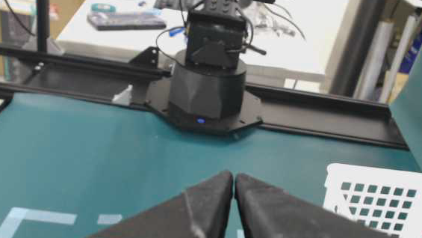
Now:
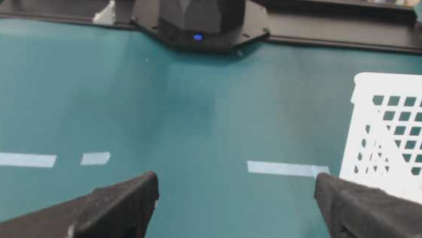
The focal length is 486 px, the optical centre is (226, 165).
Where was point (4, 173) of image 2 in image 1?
[32, 226]
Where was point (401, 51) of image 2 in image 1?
[375, 143]
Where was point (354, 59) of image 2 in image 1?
[334, 148]
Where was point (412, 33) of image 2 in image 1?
[387, 127]
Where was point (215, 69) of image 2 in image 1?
[214, 149]
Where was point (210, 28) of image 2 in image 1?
[211, 113]
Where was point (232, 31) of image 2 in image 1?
[230, 118]
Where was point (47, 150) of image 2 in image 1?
[68, 209]
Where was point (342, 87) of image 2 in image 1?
[322, 171]
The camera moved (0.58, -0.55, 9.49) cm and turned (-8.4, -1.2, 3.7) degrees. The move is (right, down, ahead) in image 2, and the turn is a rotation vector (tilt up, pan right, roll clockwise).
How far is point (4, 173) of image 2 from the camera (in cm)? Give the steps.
Match in image 1: (32, 226)
Lens distortion: small
Without the rotation = (32, 226) rotated by (8.4, 1.2, -3.7) degrees = (47, 166)
Disparity in x = 47 - 4 = 43 px
Pixels from centre = 47 - 226 = -179 px
Depth = (focal length * move right - pixels from centre * move ahead) / disparity = (486 * 0.58 - (-179) * 9.49) / 43 = (281.88 - (-1698.71)) / 43 = 1980.59 / 43 = 46.1 cm
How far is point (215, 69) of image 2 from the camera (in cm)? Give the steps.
Match in image 1: (214, 149)
Lens distortion: small
Without the rotation = (214, 149) rotated by (8.4, 1.2, -3.7) degrees = (221, 77)
Disparity in y = 77 - 69 = 8 px, too small to triangulate
Depth: about 65.0 cm
